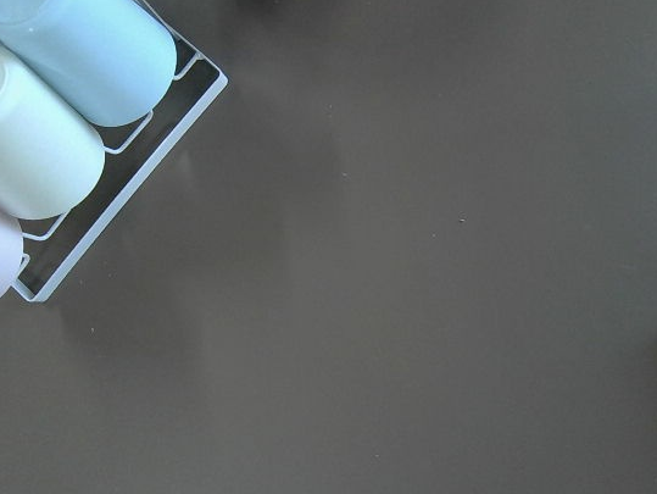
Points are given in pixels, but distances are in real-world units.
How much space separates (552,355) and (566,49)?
0.21 meters

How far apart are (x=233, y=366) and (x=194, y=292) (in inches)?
2.53

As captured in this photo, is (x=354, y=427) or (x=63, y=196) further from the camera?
(x=354, y=427)

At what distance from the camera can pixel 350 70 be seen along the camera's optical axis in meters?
0.43

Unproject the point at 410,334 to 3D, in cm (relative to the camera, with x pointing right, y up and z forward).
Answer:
(5.8, -6.3, 40.4)

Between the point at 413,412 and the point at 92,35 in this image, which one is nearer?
the point at 92,35

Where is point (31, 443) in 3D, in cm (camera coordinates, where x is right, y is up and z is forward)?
(-23.3, -15.4, 44.1)

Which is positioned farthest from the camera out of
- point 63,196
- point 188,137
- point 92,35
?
point 188,137

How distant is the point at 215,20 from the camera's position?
45.9 centimetres

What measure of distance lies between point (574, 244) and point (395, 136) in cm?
14.8

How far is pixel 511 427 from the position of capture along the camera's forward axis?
0.39 meters

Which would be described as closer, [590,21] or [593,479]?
[593,479]

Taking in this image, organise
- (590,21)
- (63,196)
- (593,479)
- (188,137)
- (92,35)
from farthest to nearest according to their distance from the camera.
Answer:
1. (188,137)
2. (590,21)
3. (593,479)
4. (63,196)
5. (92,35)

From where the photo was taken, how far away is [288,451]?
1.340 ft

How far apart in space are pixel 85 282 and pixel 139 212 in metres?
0.07

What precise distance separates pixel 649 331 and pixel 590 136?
0.14 m

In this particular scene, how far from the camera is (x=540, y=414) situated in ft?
1.26

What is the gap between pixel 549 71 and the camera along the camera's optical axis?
402mm

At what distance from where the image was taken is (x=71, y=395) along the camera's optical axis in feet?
1.45

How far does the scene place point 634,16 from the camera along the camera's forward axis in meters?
0.40

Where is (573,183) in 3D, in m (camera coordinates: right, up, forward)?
(0.170, 0.044, 0.394)

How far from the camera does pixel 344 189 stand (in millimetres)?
424

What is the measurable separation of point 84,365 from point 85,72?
0.23 metres
